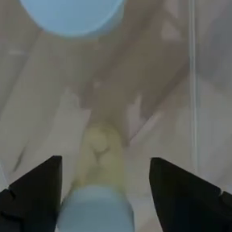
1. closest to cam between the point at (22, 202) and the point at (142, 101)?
the point at (22, 202)
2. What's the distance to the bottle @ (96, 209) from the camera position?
0.084 meters
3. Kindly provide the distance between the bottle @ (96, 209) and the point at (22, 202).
0.028 meters
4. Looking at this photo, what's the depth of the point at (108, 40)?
0.126 meters
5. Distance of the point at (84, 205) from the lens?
0.083 meters
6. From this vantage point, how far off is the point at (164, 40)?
0.125 meters
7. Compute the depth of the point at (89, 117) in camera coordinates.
0.142 meters
